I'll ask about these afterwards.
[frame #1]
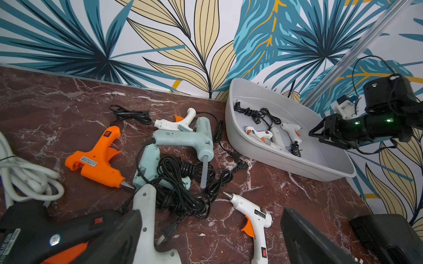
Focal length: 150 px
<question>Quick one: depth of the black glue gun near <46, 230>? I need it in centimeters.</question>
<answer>19.3</answer>
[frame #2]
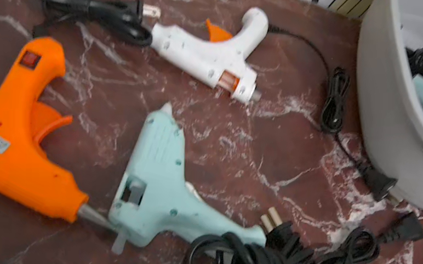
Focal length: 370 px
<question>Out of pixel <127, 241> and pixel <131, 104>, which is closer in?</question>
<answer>pixel <127, 241></answer>
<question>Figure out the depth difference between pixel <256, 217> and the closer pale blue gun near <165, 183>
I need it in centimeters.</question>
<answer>4.3</answer>
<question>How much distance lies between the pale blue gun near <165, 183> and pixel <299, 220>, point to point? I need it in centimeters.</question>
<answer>13.2</answer>
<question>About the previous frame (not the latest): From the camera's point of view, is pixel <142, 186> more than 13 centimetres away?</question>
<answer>yep</answer>
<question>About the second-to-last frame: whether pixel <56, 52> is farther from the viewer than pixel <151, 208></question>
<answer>yep</answer>
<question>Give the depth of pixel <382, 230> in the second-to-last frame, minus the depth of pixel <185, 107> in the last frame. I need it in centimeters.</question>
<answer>5.3</answer>
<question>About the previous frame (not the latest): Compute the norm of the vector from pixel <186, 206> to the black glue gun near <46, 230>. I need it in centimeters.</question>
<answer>18.6</answer>
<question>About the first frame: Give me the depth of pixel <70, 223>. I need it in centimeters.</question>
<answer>20.7</answer>
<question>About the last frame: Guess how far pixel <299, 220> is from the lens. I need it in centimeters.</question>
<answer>32.0</answer>
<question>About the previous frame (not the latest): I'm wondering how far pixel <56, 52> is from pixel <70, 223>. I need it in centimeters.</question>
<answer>41.6</answer>
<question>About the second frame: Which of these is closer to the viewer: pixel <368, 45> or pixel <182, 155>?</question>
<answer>pixel <182, 155></answer>
